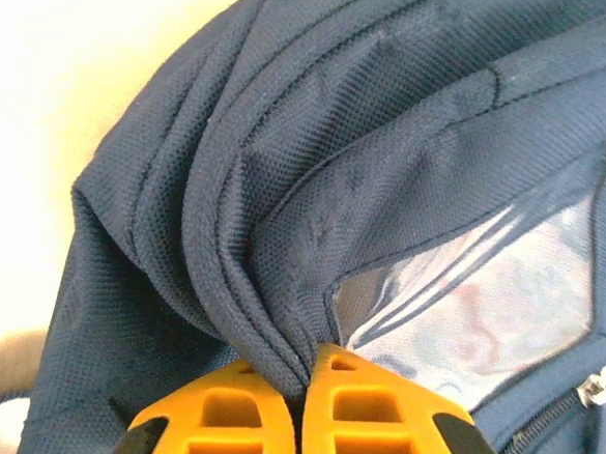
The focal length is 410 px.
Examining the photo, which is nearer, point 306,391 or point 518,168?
point 306,391

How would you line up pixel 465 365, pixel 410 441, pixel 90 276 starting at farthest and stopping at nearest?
pixel 465 365 > pixel 90 276 > pixel 410 441

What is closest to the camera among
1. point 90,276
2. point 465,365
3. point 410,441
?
point 410,441

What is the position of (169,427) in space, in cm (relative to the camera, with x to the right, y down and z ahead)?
(-2.1, 3.1, 6.2)

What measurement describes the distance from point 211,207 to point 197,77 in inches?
1.04

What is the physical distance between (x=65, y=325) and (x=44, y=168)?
0.037 meters

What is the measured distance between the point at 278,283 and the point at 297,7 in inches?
2.18

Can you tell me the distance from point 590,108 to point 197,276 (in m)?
0.108

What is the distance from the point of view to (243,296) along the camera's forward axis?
0.250 feet

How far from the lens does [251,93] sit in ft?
0.250

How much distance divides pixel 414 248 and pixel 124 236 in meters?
0.071

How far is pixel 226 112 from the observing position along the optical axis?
0.250 feet

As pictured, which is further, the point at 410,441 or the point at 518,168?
the point at 518,168

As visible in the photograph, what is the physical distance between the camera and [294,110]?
79 millimetres

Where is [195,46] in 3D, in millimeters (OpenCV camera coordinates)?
(-22, -37, 81)

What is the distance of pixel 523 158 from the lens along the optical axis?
10.5cm

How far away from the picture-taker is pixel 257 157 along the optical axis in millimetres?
78

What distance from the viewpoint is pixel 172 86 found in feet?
0.255

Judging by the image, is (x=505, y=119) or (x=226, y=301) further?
(x=505, y=119)

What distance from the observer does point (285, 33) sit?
0.078m

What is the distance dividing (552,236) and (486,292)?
0.032 meters

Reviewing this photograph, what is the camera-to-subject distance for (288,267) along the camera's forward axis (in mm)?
84

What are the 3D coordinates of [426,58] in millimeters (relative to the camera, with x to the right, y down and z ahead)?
(28, -38, 91)
